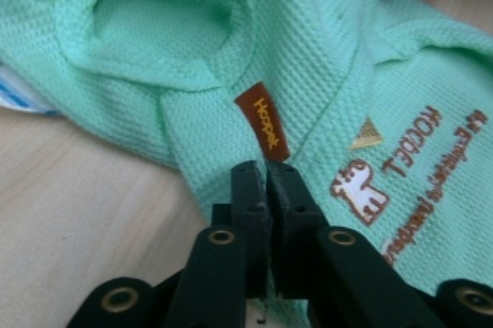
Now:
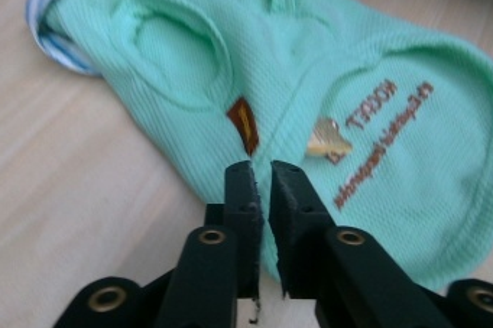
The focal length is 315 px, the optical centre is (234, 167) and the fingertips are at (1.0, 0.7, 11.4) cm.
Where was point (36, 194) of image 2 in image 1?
out of view
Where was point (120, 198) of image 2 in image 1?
[83, 234]
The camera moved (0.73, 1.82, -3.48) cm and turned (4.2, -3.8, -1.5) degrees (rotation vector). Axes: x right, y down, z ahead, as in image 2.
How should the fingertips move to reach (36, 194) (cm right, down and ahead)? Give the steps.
Match in image 1: out of view, so can't triangulate
Depth by eye ≈ 14.2 cm
Right of the camera = (x − centre x) × depth ÷ focal length = (36 − 234) × 14.2 ÷ 315 = -8.9 cm
Down from the camera = (y − centre y) × depth ÷ focal length = (194 − 167) × 14.2 ÷ 315 = 1.2 cm
From the fingertips = (right, down, depth) − fingertips = (-8.9, 1.2, 14.2) − (1.0, 0.7, 11.4) = (-9.9, 0.5, 2.8) cm
Would closing now pinch that exact spot? no
